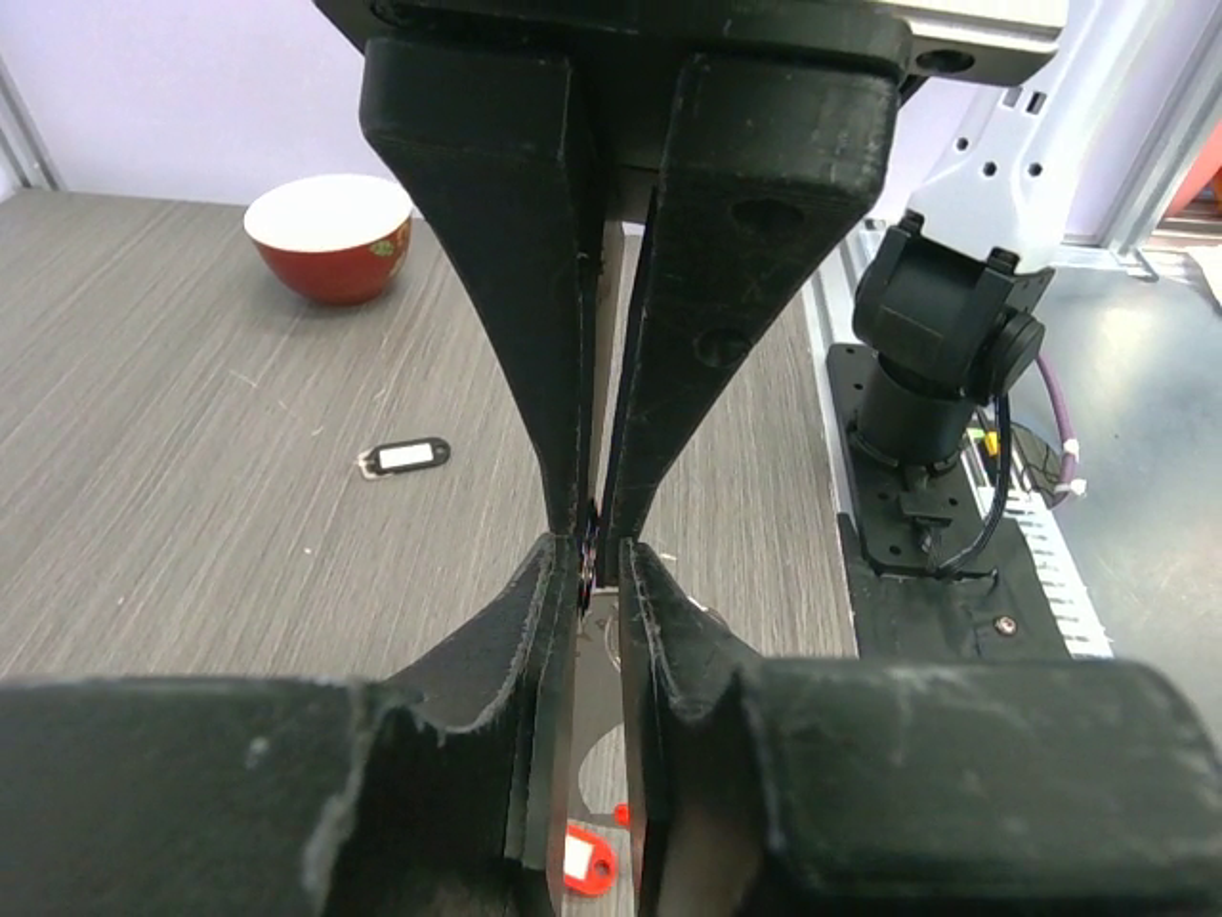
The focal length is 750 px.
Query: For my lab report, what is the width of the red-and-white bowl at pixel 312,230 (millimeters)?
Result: 102 millimetres
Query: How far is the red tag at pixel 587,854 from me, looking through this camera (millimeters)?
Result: 296 millimetres
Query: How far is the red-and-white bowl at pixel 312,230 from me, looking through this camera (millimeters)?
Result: 563 millimetres
